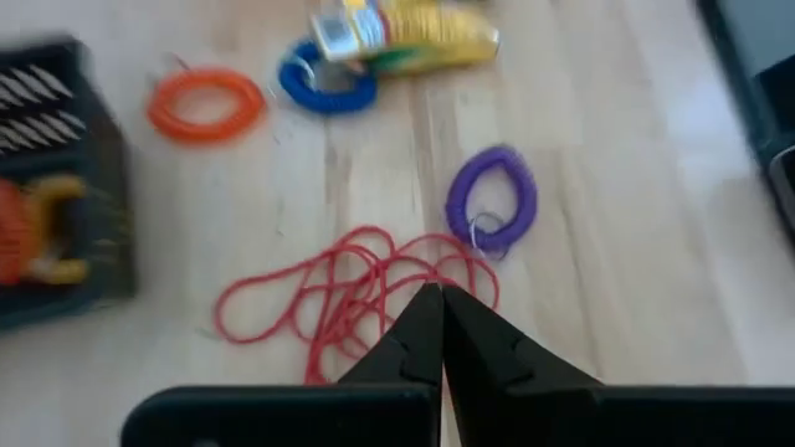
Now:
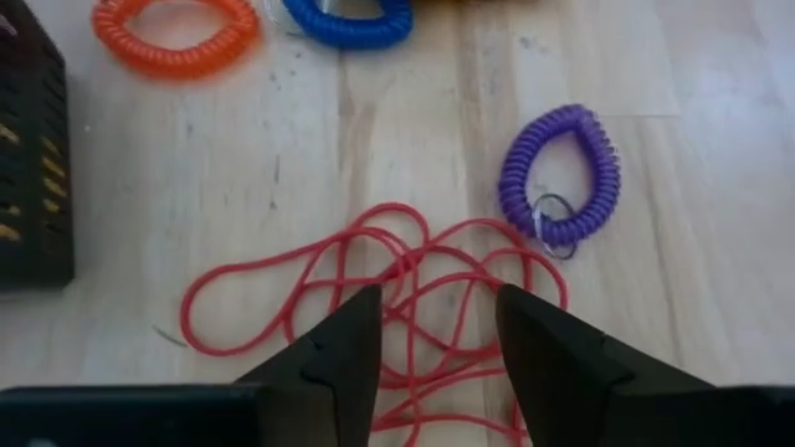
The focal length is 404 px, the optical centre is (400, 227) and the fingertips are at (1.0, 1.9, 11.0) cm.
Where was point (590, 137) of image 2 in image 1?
[515, 167]
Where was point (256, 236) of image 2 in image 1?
[267, 256]
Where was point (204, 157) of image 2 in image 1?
[227, 200]
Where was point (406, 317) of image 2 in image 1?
[378, 308]
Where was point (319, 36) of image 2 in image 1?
[309, 107]
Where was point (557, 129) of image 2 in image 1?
[489, 163]
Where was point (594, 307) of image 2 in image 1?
[522, 296]
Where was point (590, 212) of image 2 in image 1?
[516, 223]
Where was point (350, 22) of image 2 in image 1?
[332, 96]
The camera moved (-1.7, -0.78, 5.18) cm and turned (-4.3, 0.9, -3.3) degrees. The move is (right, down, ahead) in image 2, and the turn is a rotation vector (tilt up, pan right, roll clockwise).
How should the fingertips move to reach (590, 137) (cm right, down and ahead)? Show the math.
Same point in image 1: (515, 167)
Lens distortion: small
Corrected for the turn = (515, 167) rotated by (4.3, -0.9, 3.3) degrees = (514, 143)
Parallax in x = 514 - 590 = -76 px
Pixels from centre = 514 - 400 = 114 px
Depth = (focal length * move right - pixels from centre * move ahead) / parallax = (404 * (-1.7) - 114 * 5.18) / (-76) = (-686.8 - 590.52) / (-76) = -1277.32 / (-76) = 16.8 cm
Right of the camera = (x - centre x) * depth / focal length = (590 - 400) * 16.8 / 404 = 7.9 cm
Down from the camera = (y - centre y) * depth / focal length = (137 - 227) * 16.8 / 404 = -3.7 cm
Offset = (right, down, depth) - fingertips = (7.9, -3.7, 16.8) - (1.0, 1.9, 11.0) = (6.9, -5.6, 5.8) cm
Between the fingers? no
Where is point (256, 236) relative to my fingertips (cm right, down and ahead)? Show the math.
Same point in image 1: (267, 256)
Lens distortion: small
Corrected for the turn = (267, 256) rotated by (4.3, -0.9, 3.3) degrees = (260, 218)
Parallax in y = 218 - 236 = -18 px
Pixels from centre = 218 - 227 = -9 px
Depth = (focal length * move down - pixels from centre * move ahead) / parallax = (404 * (-0.78) - (-9) * 5.18) / (-18) = (-315.12 - (-46.62)) / (-18) = -268.5 / (-18) = 14.9 cm
Right of the camera = (x - centre x) * depth / focal length = (256 - 400) * 14.9 / 404 = -5.3 cm
Down from the camera = (y - centre y) * depth / focal length = (236 - 227) * 14.9 / 404 = 0.3 cm
Offset = (right, down, depth) - fingertips = (-5.3, 0.3, 14.9) - (1.0, 1.9, 11.0) = (-6.3, -1.6, 3.9) cm
Between the fingers? no
